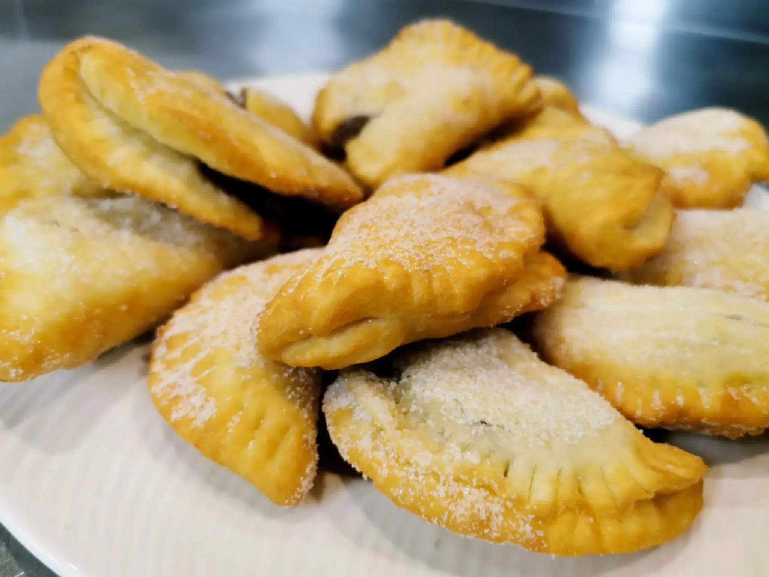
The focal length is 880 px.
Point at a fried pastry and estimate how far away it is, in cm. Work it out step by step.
Position in the image: (510, 449)
Edge pixels: (326, 393), (698, 510)
Size in the image = sqrt((698 - 326)**2 + (510 - 393)**2) = 390 px
Actual size ~ 9.5 cm
Distance = focal length * actual size / size in the image = 880 * 9.5 / 390 = 21.4 cm
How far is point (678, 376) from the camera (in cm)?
23.0
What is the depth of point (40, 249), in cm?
24.0
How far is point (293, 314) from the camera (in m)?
0.214
